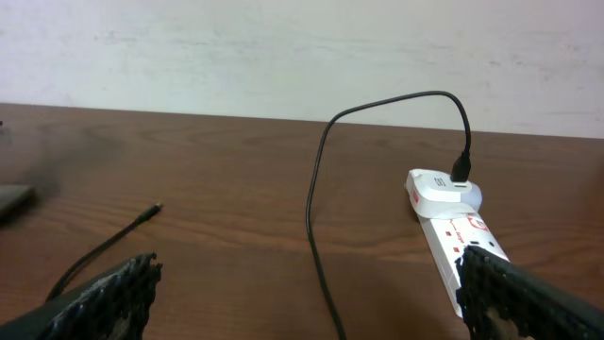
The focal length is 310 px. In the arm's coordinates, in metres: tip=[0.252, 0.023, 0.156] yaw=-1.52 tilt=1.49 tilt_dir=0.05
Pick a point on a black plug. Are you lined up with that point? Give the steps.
Black plug: pixel (461, 170)
Spot straight below the gripper: below the picture
Offset right in the picture ≈ 0.186 m
Offset up in the picture ≈ 0.237 m
Picture right, in the arm's axes = (cos(yaw), sin(yaw)) = (cos(-1.52), sin(-1.52)) = (0.051, -0.999)
Picture up, in the arm's axes = (-sin(yaw), cos(yaw)) = (0.999, 0.051)
Move = offset right × picture right + offset up × picture up = 0.186 × (0.051, -0.999) + 0.237 × (0.999, 0.051) = (0.246, -0.174) m
New position = tip + move = (0.252, 0.023) + (0.246, -0.174) = (0.498, -0.151) m
Length of the move = √(0.246² + (-0.174)²) = 0.301 m
Lined up (within 0.02 m)? 0.301 ≥ 0.02, so no
